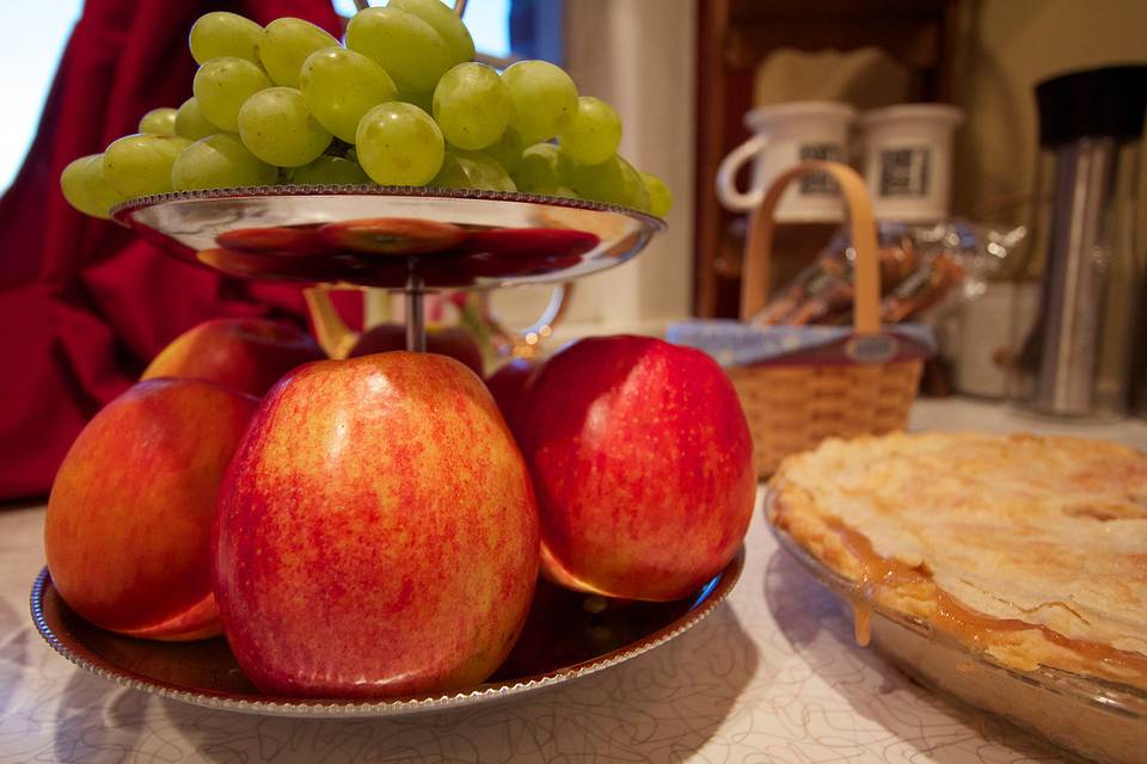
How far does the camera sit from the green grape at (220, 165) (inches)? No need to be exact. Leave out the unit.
8
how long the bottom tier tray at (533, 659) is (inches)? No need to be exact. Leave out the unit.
8
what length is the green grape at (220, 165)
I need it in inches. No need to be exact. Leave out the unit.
1
